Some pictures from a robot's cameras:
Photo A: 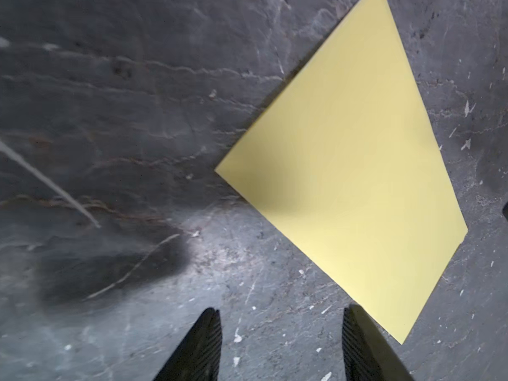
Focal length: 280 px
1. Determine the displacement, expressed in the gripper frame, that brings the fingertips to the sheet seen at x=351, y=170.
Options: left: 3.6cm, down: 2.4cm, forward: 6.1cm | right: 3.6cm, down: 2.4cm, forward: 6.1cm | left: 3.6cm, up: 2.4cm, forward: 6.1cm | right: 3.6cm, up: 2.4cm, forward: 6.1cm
right: 3.6cm, up: 2.4cm, forward: 6.1cm
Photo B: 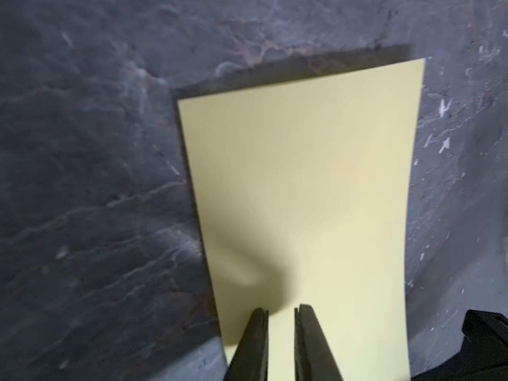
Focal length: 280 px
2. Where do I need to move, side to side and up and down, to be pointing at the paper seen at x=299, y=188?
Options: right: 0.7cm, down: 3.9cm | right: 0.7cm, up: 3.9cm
right: 0.7cm, up: 3.9cm
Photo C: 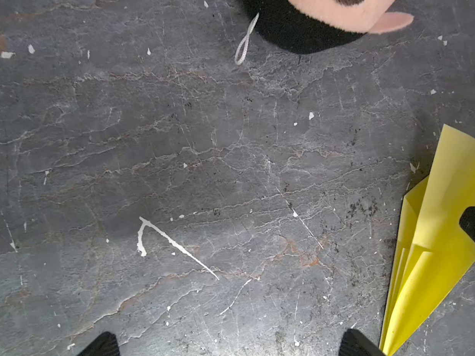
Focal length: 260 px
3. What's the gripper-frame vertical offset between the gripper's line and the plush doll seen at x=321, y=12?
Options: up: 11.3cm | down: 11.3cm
up: 11.3cm
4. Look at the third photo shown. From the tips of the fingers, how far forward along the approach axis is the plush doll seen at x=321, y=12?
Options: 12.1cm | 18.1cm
12.1cm
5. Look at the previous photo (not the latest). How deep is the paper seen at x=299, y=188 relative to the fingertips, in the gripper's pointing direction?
2.0cm
